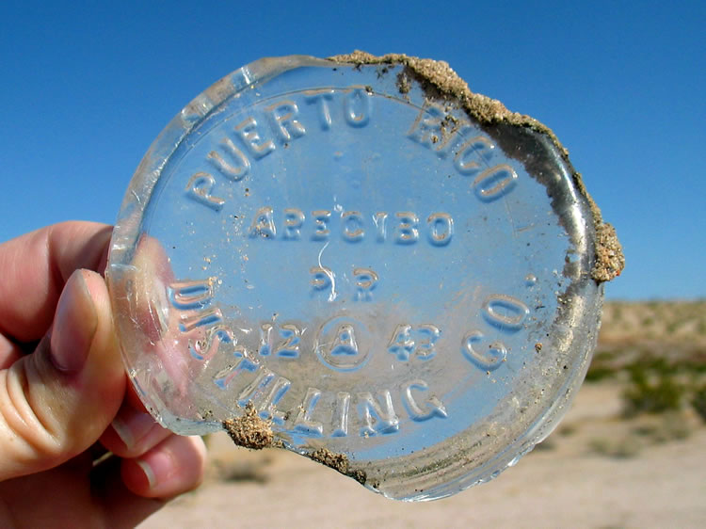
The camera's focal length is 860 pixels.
Q: I'm wondering whether the clear glass near x=356, y=275 is less wide than 190 mm. Write 1 for yes and 0 for no.
A: 1
